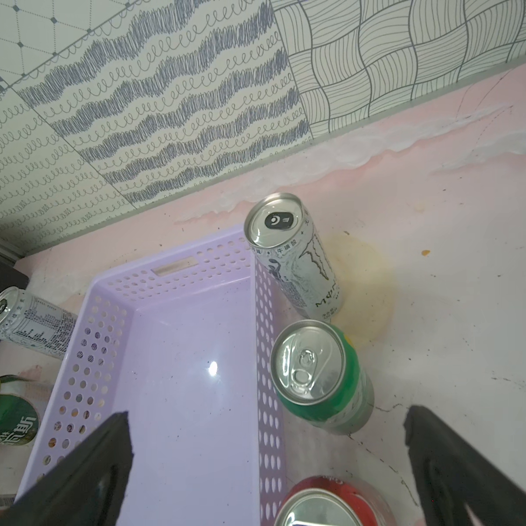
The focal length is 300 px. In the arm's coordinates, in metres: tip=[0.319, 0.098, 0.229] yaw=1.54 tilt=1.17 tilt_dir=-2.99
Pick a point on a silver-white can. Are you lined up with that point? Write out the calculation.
Silver-white can: pixel (280, 231)
Spot straight below the gripper: (365, 478)
Gap right in the picture: about -0.018 m
Gap up in the picture: about 0.144 m
Picture right, in the arm's axes = (cos(yaw), sin(yaw)) = (cos(1.54), sin(1.54)) = (0.031, 1.000)
Picture up, in the arm's axes = (-sin(yaw), cos(yaw)) = (-1.000, 0.031)
Move = gap right * picture right + gap up * picture up = -0.018 * (0.031, 1.000) + 0.144 * (-1.000, 0.031) = (-0.145, -0.014) m
Goal = tip + move = (0.319, 0.098) + (-0.145, -0.014) = (0.174, 0.084) m
Length of the move = sqrt((-0.145)^2 + (-0.014)^2) = 0.146 m
Lined up (within 0.02 m)? 0.146 >= 0.02, so no
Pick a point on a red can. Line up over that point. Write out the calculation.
Red can: pixel (329, 501)
Spot straight below the gripper: (365, 478)
Gap right in the picture: about -0.007 m
Gap up in the picture: about -0.016 m
Picture right, in the arm's axes = (cos(yaw), sin(yaw)) = (cos(1.54), sin(1.54)) = (0.031, 1.000)
Picture up, in the arm's axes = (-sin(yaw), cos(yaw)) = (-1.000, 0.031)
Move = gap right * picture right + gap up * picture up = -0.007 * (0.031, 1.000) + (-0.016) * (-1.000, 0.031) = (0.016, -0.007) m
Goal = tip + move = (0.319, 0.098) + (0.016, -0.007) = (0.335, 0.091) m
Length of the move = sqrt(0.016^2 + (-0.007)^2) = 0.017 m
Lined up before moving (within 0.02 m)? 0.017 < 0.02, so yes
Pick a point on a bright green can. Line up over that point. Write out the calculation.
Bright green can: pixel (321, 380)
Spot straight below the gripper: (365, 478)
Gap right in the picture: about -0.004 m
Gap up in the picture: about 0.043 m
Picture right, in the arm's axes = (cos(yaw), sin(yaw)) = (cos(1.54), sin(1.54)) = (0.031, 1.000)
Picture up, in the arm's axes = (-sin(yaw), cos(yaw)) = (-1.000, 0.031)
Move = gap right * picture right + gap up * picture up = -0.004 * (0.031, 1.000) + 0.043 * (-1.000, 0.031) = (-0.043, -0.003) m
Goal = tip + move = (0.319, 0.098) + (-0.043, -0.003) = (0.276, 0.095) m
Length of the move = sqrt((-0.043)^2 + (-0.003)^2) = 0.043 m
Lined up before moving (within 0.02 m)? 0.043 >= 0.02, so no
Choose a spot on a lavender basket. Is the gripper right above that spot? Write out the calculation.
Lavender basket: pixel (178, 327)
Spot straight below the gripper: (365, 478)
Gap right in the picture: about -0.224 m
Gap up in the picture: about 0.164 m
Picture right, in the arm's axes = (cos(yaw), sin(yaw)) = (cos(1.54), sin(1.54)) = (0.031, 1.000)
Picture up, in the arm's axes = (-sin(yaw), cos(yaw)) = (-1.000, 0.031)
Move = gap right * picture right + gap up * picture up = -0.224 * (0.031, 1.000) + 0.164 * (-1.000, 0.031) = (-0.171, -0.219) m
Goal = tip + move = (0.319, 0.098) + (-0.171, -0.219) = (0.148, -0.121) m
Length of the move = sqrt((-0.171)^2 + (-0.219)^2) = 0.278 m
Lined up (within 0.02 m)? 0.278 >= 0.02, so no
